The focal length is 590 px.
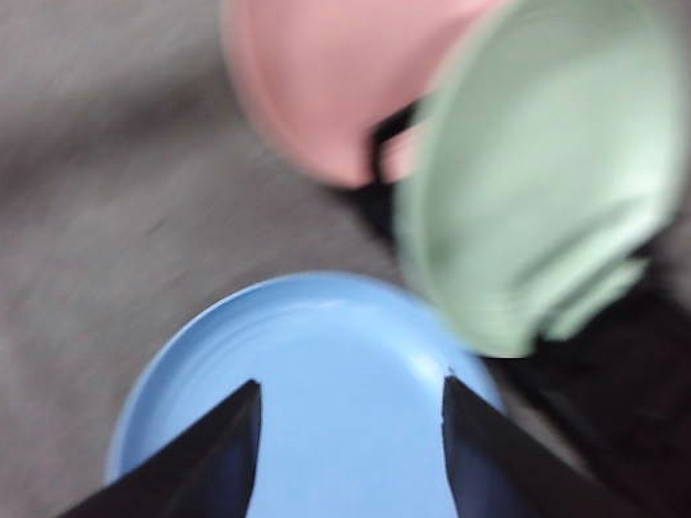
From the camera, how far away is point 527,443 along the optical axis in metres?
0.09

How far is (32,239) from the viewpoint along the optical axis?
0.39 m

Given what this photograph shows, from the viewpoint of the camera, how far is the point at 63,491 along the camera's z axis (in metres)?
0.31

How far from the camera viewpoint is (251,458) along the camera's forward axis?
112 millimetres

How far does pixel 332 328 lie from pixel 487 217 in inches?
4.33

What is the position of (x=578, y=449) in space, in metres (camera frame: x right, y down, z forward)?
(0.128, 0.105, 0.326)

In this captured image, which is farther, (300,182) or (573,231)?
(300,182)

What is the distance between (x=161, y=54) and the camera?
18.47 inches

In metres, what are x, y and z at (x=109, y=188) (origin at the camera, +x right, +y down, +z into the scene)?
(-0.161, -0.048, 0.407)

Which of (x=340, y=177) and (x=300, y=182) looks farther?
(x=300, y=182)

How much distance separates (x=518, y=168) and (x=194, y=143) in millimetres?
230

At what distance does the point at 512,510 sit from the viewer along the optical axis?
8.2cm

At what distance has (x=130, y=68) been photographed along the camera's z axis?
461 mm

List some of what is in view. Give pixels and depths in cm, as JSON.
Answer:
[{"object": "blue plate", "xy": [315, 430], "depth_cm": 32.4}]

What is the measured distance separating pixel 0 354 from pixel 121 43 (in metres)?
0.26

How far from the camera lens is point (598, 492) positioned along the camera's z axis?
78 millimetres

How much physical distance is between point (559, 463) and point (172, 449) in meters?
0.06
